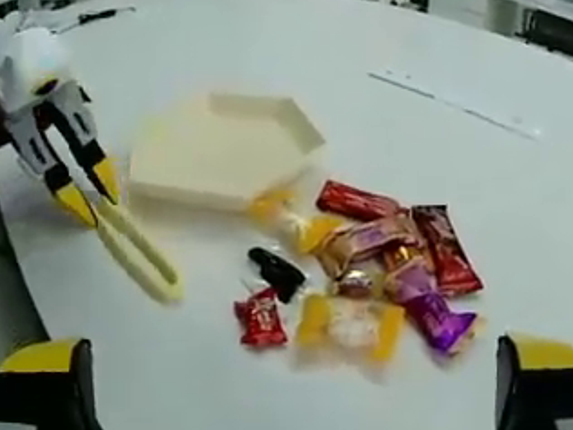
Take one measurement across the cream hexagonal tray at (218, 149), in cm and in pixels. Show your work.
Physical span ≈ 19.7 cm
Opposite edges: (135, 144), (310, 158)
Span in pixels = sqrt((310 - 135)^2 + (158 - 144)^2) = 176 px
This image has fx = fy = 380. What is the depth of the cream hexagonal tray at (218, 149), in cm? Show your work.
Depth = focal length * physical span / span in pixels = 380 * 19.7 / 176 = 42.5 cm
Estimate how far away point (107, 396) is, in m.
0.202
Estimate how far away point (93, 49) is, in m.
0.810
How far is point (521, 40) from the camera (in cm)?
278.6
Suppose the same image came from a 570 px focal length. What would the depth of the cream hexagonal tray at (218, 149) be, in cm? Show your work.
Depth = focal length * physical span / span in pixels = 570 * 19.7 / 176 = 63.8 cm
